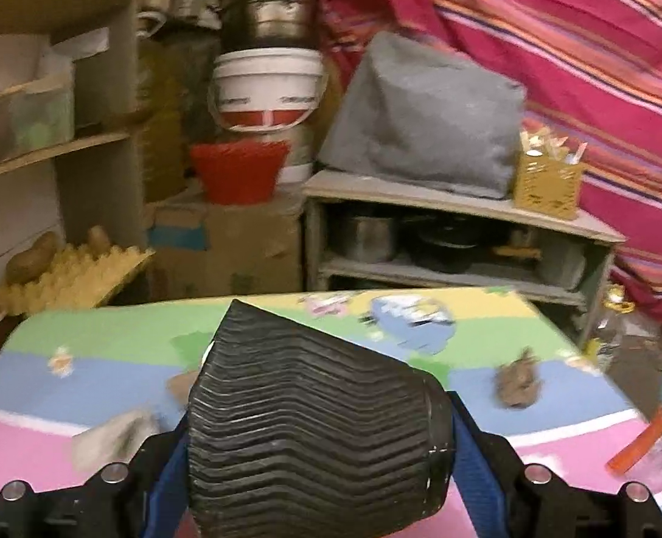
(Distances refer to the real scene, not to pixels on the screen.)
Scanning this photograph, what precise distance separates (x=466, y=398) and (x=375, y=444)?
0.278m

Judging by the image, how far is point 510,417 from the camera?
0.301 meters

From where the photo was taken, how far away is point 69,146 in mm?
502

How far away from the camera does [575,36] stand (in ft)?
2.773

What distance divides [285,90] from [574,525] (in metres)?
1.009

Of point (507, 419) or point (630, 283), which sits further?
point (630, 283)

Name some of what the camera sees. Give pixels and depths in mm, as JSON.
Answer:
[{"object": "egg tray", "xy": [76, 277], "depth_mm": 631}, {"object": "colourful table mat", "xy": [21, 447], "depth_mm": 222}]

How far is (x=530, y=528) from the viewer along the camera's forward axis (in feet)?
0.172

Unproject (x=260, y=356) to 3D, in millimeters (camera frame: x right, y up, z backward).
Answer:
(-19, -23, -96)

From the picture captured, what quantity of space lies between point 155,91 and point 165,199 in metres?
0.281

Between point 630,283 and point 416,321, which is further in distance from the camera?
point 630,283

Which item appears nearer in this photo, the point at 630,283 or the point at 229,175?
the point at 229,175

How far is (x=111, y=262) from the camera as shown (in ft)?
2.298

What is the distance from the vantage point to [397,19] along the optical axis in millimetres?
926

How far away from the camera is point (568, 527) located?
0.159 feet

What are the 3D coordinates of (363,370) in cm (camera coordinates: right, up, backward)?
(0.9, -2.8, -10.1)

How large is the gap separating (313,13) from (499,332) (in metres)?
0.936

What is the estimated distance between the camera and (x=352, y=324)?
1.425 ft
